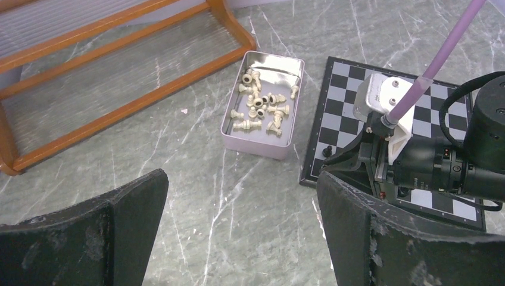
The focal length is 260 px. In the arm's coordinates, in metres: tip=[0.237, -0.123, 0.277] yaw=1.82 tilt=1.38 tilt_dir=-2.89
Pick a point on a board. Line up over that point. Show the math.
Board: at (337, 127)
Going straight down, the gripper lands at: (244, 240)
Error right in the image ≈ 0.159 m
Error up in the image ≈ 0.188 m
Image right, in the arm's axes = (cos(yaw), sin(yaw)) = (cos(1.82), sin(1.82)) = (-0.247, 0.969)
Image up, in the arm's axes = (-sin(yaw), cos(yaw)) = (-0.969, -0.247)
Move = error right × image right + error up × image up = 0.159 × (-0.247, 0.969) + 0.188 × (-0.969, -0.247) = (-0.221, 0.108) m
New position = tip + move = (0.237, -0.123) + (-0.221, 0.108) = (0.016, -0.015) m
Length of the move = √((-0.221)² + 0.108²) = 0.246 m
Lined up already (within 0.02 m)? 0.246 ≥ 0.02, so no
